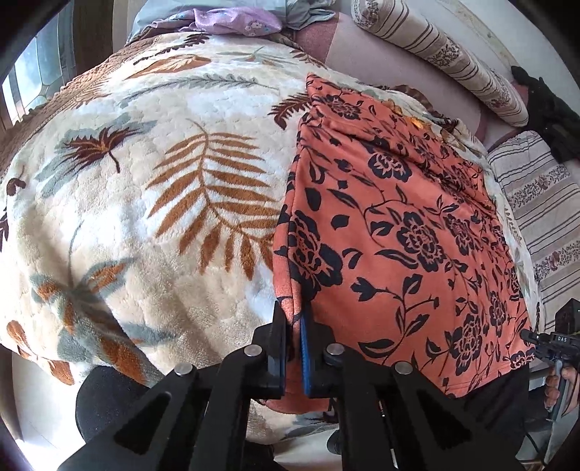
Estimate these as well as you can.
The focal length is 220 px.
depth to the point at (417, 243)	20 centimeters
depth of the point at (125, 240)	12 centimeters
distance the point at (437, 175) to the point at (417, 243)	19 centimeters
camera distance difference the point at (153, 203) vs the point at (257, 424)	2 centimeters
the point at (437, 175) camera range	30 centimeters
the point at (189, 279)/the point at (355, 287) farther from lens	the point at (355, 287)
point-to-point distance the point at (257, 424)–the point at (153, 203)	18 centimeters
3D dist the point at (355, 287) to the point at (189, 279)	12 centimeters
